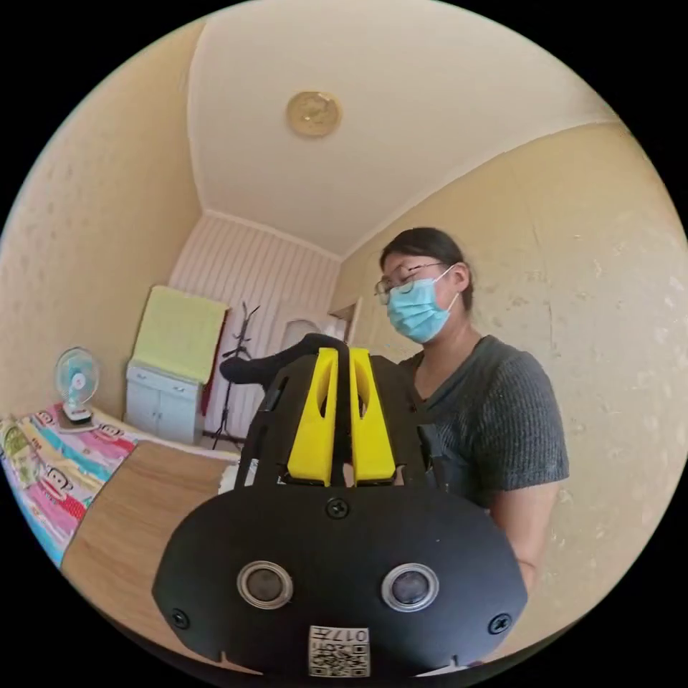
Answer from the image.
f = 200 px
Who's farther from the camera here, the surface at [250, 262] or the surface at [195, 314]?

surface at [250, 262]

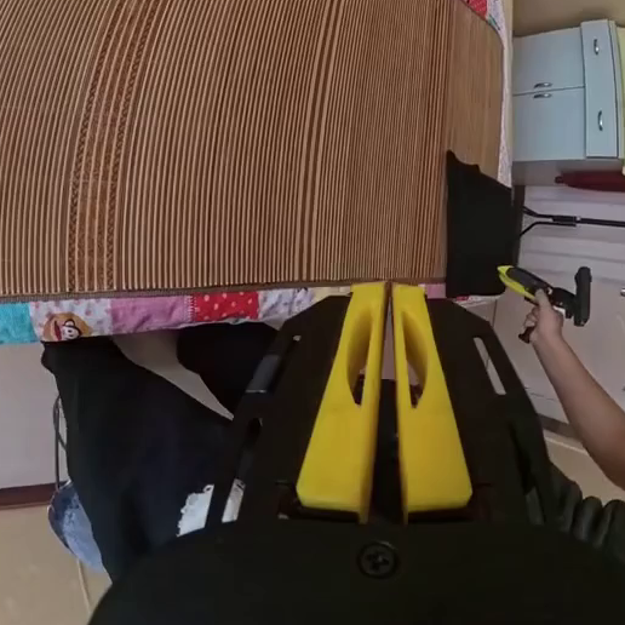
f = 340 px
Who's farther from the camera here, the surface at [600, 68] or the surface at [317, 148]?

surface at [600, 68]

